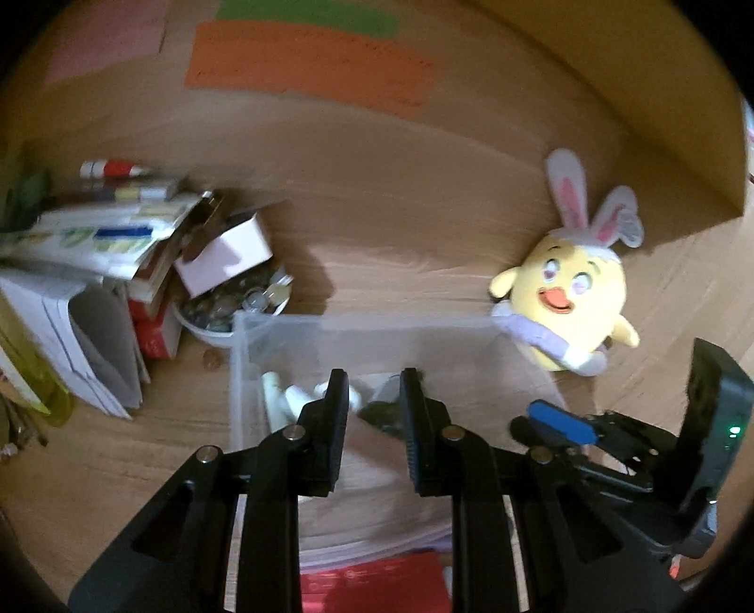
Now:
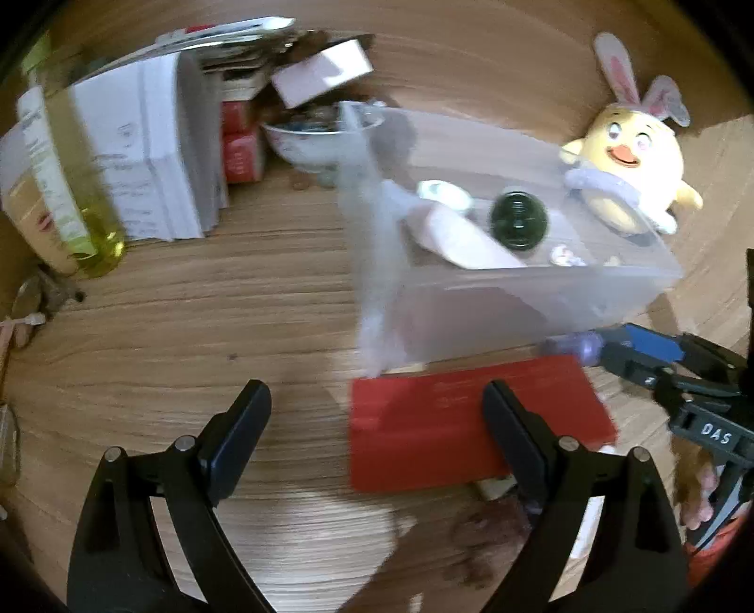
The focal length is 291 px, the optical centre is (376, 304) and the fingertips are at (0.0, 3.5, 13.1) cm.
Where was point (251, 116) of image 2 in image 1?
[161, 302]
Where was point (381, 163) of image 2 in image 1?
[264, 360]
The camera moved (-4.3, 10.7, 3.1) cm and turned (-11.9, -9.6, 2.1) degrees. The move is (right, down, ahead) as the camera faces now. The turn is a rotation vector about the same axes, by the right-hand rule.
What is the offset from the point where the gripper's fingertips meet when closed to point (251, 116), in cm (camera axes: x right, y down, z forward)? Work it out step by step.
Same point in image 1: (161, 302)
Lens distortion: too large to triangulate
Depth ≈ 17.1 cm
Right of the camera ≈ -9.5 cm
Down from the camera ≈ -14.2 cm
Offset = (right, down, depth) − fingertips = (-9.5, -14.2, 17.1) − (0.0, 3.5, 13.1) = (-9.5, -17.7, 4.0) cm
Would closing now pinch that exact spot? no
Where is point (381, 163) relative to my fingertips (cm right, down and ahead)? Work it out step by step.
Same point in image 1: (264, 360)
Lens distortion: too large to triangulate
Depth ≈ 20.8 cm
Right of the camera ≈ 0.4 cm
Down from the camera ≈ -11.0 cm
Offset = (right, down, depth) − fingertips = (0.4, -11.0, 20.8) − (0.0, 3.5, 13.1) = (0.4, -14.5, 7.7) cm
Would closing now pinch that exact spot? no
